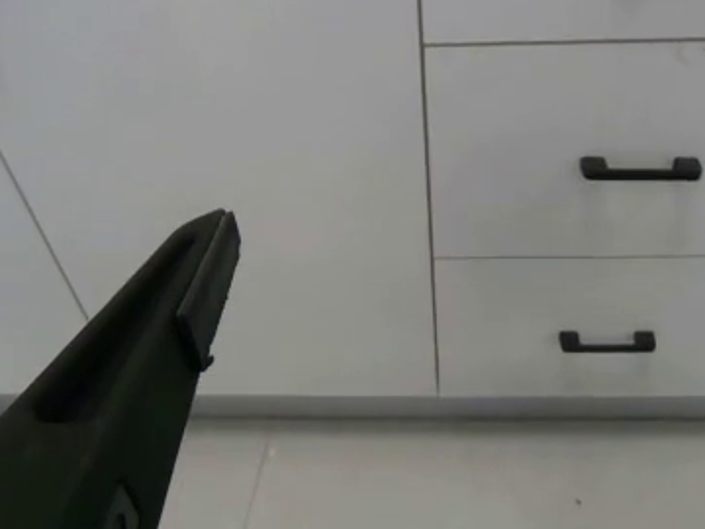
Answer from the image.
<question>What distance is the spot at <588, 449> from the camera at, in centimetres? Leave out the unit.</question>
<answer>81.2</answer>
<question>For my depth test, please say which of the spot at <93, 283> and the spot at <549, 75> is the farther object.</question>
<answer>spot at <93, 283></answer>
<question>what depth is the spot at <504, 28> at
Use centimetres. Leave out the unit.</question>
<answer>49.9</answer>
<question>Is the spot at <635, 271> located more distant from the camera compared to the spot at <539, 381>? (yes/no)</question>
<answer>no</answer>
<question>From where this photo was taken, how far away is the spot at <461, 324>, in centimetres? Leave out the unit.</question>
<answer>70.1</answer>
